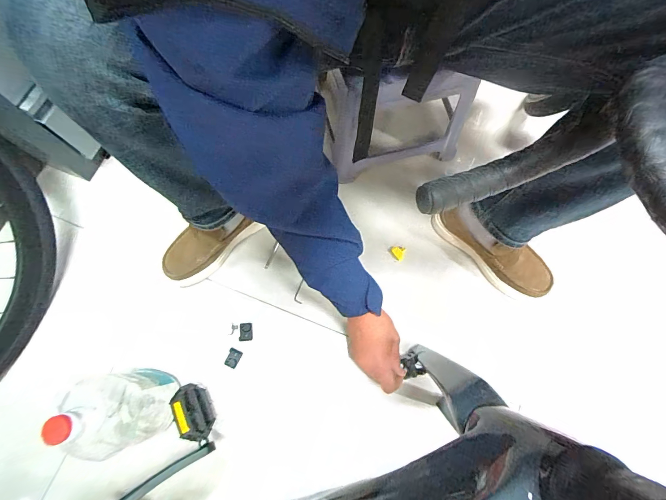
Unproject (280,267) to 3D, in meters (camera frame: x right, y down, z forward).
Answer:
(-0.115, 0.038, 0.732)

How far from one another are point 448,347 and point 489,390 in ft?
1.144

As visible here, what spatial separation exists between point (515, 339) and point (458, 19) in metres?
0.553

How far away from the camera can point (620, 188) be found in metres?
0.431

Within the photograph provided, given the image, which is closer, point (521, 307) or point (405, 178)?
point (521, 307)

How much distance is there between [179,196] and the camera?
48.5 centimetres

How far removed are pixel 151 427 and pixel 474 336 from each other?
63.5cm

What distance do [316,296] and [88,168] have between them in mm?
577

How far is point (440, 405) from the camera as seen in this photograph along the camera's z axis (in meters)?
0.634

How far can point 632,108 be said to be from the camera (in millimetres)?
186

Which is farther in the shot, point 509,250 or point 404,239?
point 404,239

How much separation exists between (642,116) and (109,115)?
405 millimetres

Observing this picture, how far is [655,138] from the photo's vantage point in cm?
17.6

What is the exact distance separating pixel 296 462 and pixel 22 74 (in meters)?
0.837

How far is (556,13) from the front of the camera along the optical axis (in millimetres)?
374

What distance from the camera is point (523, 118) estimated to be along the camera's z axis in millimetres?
824

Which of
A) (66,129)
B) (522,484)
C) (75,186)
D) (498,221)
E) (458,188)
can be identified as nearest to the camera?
(522,484)

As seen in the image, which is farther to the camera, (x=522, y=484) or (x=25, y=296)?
(x=25, y=296)

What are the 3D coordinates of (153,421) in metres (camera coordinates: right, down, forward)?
(-0.325, 0.310, 0.608)

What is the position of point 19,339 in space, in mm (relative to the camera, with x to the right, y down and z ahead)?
(-607, 173, 649)

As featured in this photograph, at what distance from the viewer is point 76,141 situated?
2.278 ft

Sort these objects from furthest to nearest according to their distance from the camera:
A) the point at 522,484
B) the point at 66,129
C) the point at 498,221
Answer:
the point at 66,129 > the point at 498,221 > the point at 522,484

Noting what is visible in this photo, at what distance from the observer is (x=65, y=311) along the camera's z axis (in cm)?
72.3
